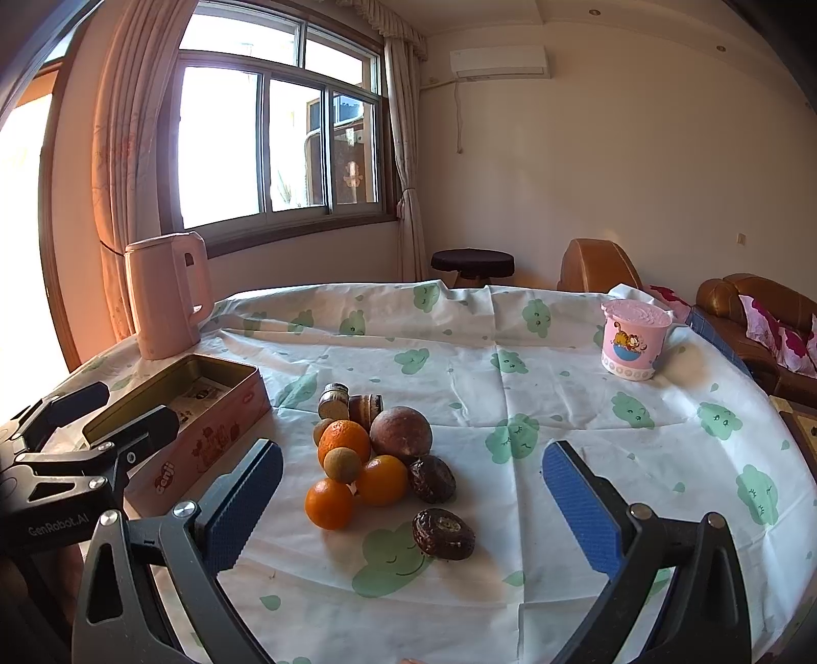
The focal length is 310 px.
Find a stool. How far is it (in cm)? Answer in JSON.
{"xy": [473, 263], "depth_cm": 199.8}
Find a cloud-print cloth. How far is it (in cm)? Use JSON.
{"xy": [511, 399], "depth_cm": 31.4}
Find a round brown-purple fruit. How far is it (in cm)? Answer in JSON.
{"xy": [401, 434], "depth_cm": 22.6}
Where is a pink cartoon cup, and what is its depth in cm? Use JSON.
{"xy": [633, 340], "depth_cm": 31.5}
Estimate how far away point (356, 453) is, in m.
0.204
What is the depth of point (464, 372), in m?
0.370
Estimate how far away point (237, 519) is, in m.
0.071
